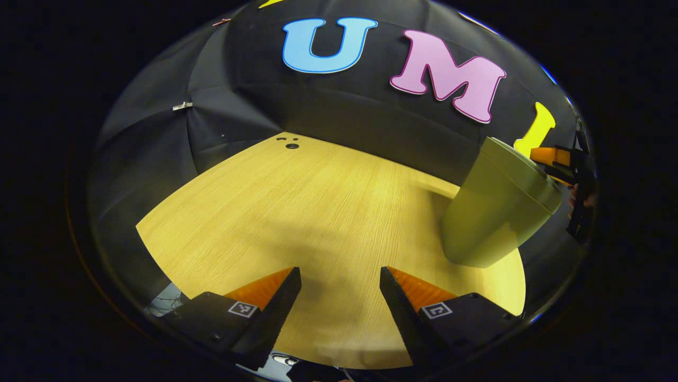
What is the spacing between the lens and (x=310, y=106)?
0.550 meters

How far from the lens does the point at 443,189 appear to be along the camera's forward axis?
58.4 cm

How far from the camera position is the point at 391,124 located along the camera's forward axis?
20.38 inches

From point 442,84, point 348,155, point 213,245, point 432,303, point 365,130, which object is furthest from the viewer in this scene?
point 348,155

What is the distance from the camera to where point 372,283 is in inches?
10.26

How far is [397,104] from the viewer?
1.480 ft

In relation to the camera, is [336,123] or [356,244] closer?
[356,244]

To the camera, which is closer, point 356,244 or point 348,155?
point 356,244

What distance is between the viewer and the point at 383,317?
0.668 ft

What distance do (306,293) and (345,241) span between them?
14.0cm

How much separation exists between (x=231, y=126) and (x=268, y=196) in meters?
0.533

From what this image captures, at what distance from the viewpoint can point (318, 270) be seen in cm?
26.8

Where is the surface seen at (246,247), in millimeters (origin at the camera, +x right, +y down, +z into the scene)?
(-175, 111, 271)

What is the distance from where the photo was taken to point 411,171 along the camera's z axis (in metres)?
0.648

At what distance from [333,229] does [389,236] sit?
126mm

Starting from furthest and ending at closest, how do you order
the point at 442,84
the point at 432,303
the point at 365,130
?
the point at 365,130 → the point at 442,84 → the point at 432,303

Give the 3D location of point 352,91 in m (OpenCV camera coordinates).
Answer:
(0.044, -0.390, 0.463)

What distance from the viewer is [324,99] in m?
0.512

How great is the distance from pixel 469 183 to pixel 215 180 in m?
0.672

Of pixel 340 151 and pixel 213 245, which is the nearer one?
pixel 213 245

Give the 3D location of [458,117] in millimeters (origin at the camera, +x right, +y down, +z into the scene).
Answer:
(383, -284, 390)

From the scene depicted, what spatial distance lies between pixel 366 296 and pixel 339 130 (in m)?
0.603

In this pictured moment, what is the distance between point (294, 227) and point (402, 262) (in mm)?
236
